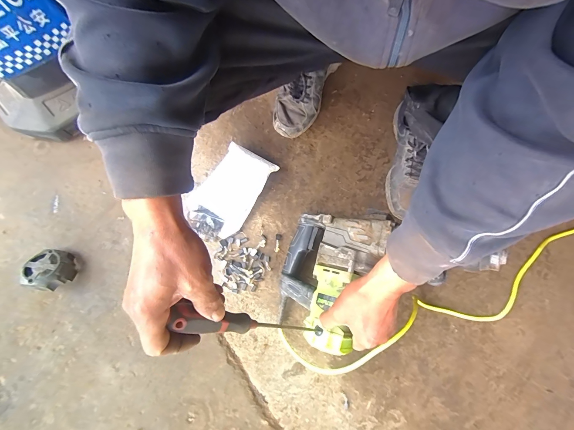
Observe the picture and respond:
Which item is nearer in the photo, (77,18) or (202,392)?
(77,18)

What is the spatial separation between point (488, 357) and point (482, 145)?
1.750 feet

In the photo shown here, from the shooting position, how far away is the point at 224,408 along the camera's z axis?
21.09 inches

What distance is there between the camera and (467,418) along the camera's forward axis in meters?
0.536

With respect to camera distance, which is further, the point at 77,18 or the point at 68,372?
the point at 68,372

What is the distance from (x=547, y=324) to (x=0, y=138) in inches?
52.91

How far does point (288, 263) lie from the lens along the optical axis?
56.9 cm

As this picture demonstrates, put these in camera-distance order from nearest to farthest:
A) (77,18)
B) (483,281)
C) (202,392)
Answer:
(77,18) → (202,392) → (483,281)

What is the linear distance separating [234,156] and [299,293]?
33.1 cm

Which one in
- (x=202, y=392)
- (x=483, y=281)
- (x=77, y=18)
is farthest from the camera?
(x=483, y=281)

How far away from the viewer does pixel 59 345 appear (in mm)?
560

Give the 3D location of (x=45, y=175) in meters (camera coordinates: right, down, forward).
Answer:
(-0.585, -0.095, 0.645)

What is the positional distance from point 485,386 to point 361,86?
28.83 inches

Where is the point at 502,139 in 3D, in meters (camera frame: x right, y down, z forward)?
(0.194, -0.068, 0.240)

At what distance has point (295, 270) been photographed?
0.559 metres

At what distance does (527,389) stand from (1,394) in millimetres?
1069

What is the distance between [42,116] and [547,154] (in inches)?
34.15

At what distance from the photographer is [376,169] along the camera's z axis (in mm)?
640

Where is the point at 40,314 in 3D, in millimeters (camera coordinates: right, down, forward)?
(-529, 214, 572)

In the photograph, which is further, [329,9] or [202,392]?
[202,392]

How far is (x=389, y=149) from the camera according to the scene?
65.0cm

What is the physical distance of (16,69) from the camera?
0.527m

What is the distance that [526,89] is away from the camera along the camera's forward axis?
0.752 ft
